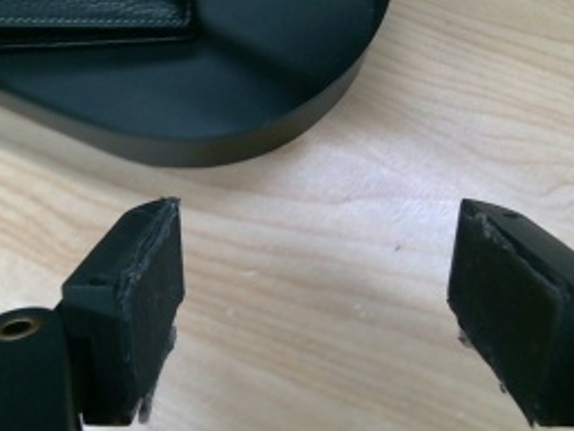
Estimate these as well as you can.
Which one's further back, the wallet seen at (27,1) or the spot at pixel (566,295)?

the wallet seen at (27,1)

does the spot at pixel (21,304) sit closer to the lens than the spot at pixel (470,16) does

yes

Does the spot at pixel (465,32) lie beyond 10 cm of the camera?

yes

How far is it from the wallet seen at (27,1) over to the spot at pixel (155,85)? Measure in cm. Round it.

5 cm

